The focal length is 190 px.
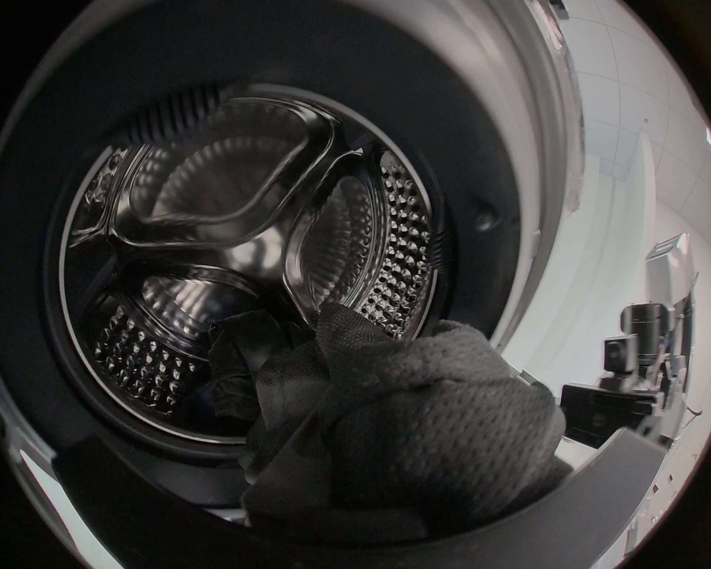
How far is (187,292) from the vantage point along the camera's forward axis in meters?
0.252

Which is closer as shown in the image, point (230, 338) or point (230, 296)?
point (230, 338)

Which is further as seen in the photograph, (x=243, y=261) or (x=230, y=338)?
(x=243, y=261)

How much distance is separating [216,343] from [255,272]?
12.8 centimetres

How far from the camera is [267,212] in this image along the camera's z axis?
0.826 ft

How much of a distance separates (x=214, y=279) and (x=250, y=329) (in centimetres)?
11.4

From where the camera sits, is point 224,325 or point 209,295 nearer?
point 224,325

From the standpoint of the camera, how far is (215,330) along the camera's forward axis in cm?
21.4

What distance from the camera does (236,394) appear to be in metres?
0.162

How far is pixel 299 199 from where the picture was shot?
0.264m

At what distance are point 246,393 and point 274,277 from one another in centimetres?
18.2

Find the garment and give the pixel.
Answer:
[414, 430]

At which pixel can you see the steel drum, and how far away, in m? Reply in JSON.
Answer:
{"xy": [223, 223], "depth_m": 0.232}

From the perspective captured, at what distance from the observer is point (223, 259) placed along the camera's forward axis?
254 millimetres

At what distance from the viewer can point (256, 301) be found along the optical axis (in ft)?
1.002

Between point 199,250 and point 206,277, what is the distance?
45mm

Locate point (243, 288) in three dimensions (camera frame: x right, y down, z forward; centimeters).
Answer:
(-18.2, 0.9, 28.7)

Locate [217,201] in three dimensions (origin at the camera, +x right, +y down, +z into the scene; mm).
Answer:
(-191, -113, 219)

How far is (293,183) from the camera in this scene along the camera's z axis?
9.85 inches
